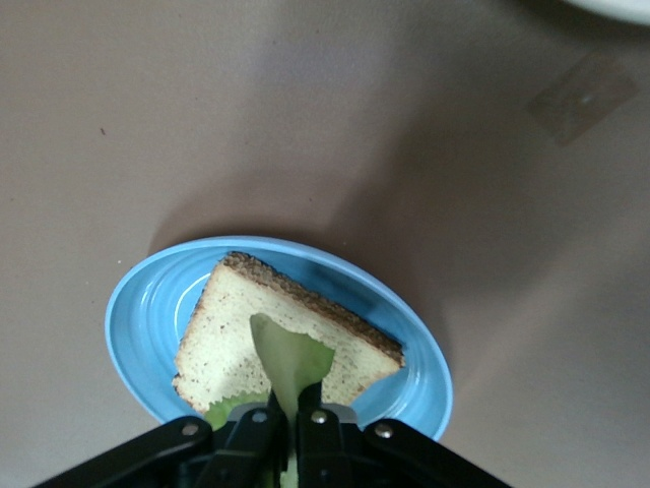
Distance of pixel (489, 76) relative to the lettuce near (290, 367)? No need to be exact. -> 13 cm.
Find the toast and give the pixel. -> (234, 325)
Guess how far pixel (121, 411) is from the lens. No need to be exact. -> 32 cm.
